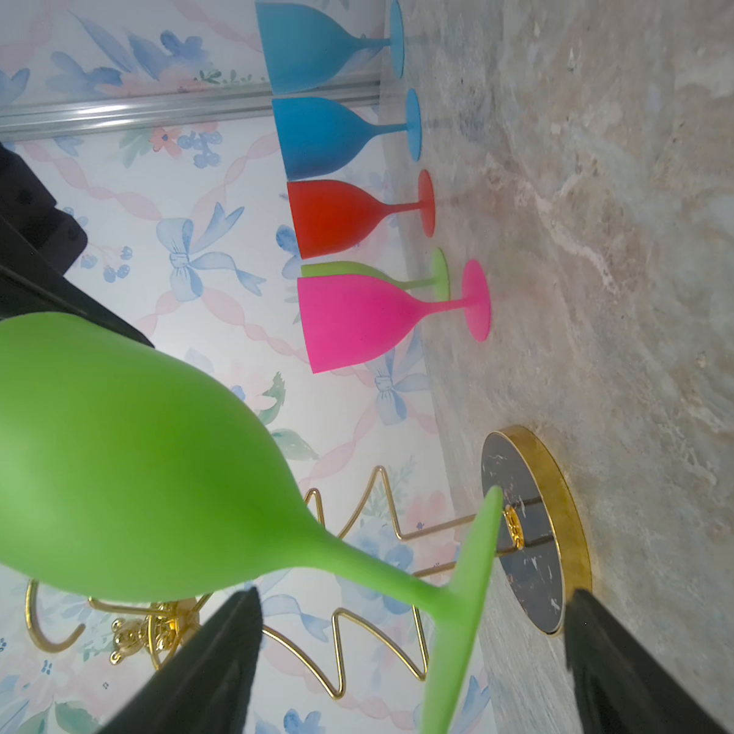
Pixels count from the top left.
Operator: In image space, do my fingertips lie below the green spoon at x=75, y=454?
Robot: Yes.
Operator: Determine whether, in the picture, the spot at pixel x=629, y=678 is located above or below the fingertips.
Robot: In the picture, the spot at pixel x=629, y=678 is below the fingertips.
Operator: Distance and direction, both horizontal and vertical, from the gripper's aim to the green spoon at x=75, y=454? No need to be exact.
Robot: That's 4 in left and 1 in up.
